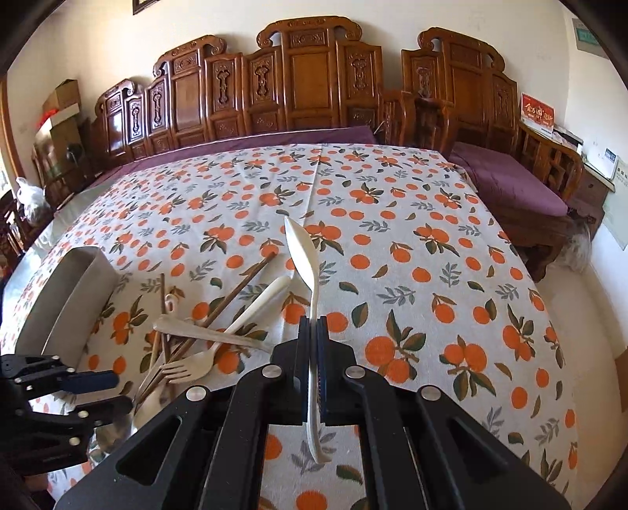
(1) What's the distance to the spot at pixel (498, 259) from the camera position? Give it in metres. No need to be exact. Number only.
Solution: 0.24
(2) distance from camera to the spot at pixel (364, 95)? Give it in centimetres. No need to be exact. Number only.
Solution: 93
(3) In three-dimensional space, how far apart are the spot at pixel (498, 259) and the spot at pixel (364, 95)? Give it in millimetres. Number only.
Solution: 1054
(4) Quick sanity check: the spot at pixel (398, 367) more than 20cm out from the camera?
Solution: No.
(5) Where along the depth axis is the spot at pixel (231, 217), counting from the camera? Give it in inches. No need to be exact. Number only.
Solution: 13
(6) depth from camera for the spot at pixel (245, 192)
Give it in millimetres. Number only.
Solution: 382
